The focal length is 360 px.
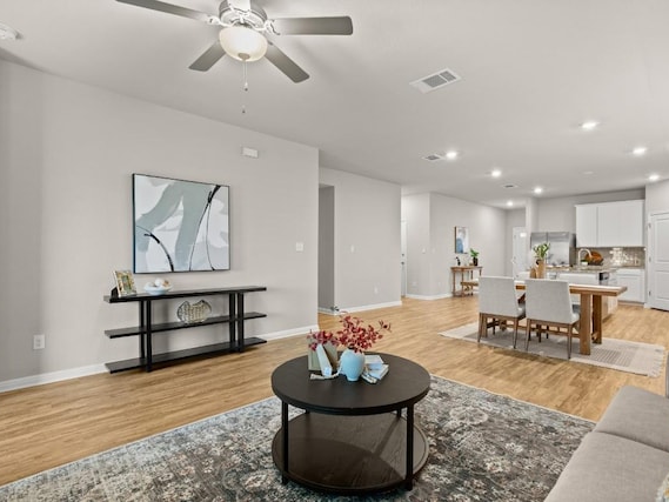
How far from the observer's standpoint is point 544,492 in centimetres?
170

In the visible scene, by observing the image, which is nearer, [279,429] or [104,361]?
[279,429]

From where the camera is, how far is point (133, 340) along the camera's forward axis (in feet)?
12.2

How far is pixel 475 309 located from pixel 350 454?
5.96 metres

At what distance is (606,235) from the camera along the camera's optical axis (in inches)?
335

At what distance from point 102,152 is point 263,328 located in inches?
105

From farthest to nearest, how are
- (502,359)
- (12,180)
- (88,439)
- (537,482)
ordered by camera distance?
(502,359), (12,180), (88,439), (537,482)

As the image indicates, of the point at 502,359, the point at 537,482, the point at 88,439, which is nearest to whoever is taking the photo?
the point at 537,482

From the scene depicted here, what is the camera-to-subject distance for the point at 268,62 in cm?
295

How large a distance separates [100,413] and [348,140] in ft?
13.1

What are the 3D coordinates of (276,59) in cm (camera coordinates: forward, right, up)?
(242, -38, 129)

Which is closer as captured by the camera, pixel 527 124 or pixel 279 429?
pixel 279 429

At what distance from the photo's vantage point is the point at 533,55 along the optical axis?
8.97ft

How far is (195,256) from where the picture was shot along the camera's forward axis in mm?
4080

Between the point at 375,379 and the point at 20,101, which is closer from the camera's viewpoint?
the point at 375,379

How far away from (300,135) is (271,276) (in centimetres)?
191

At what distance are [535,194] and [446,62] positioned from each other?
773 cm

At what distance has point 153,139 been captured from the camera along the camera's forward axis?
3845mm

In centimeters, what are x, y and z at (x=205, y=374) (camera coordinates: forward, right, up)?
(345, -123, -118)

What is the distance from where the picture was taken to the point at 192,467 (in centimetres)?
196

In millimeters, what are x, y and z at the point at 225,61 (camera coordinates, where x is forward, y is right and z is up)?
(2973, -896, 1556)

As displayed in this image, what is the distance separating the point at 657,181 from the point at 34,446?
34.1 feet

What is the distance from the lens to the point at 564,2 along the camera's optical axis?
214cm
